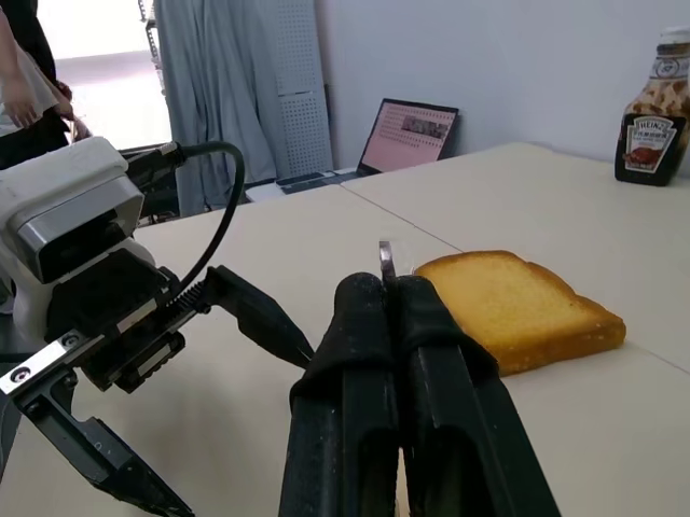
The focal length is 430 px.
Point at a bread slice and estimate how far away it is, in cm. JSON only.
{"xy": [507, 301], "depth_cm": 31.1}
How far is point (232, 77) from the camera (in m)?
1.232
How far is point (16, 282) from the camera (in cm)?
16.9
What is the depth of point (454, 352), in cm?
6.7
